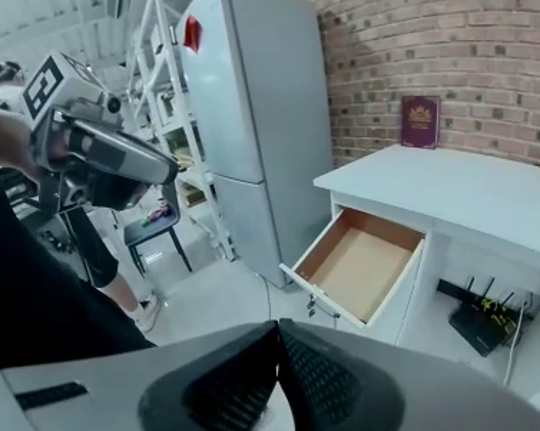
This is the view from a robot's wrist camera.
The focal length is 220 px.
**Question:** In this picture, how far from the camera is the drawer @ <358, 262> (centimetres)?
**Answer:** ~66.8 centimetres

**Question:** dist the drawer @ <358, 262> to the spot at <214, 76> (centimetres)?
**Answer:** ~92.3 centimetres

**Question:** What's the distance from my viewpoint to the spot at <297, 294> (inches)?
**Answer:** ~46.8 inches

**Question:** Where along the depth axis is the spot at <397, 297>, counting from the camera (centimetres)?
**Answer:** ~48.7 centimetres

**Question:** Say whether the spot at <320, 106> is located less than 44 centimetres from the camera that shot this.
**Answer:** no

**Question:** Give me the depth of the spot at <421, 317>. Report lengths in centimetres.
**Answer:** ~86.9 centimetres

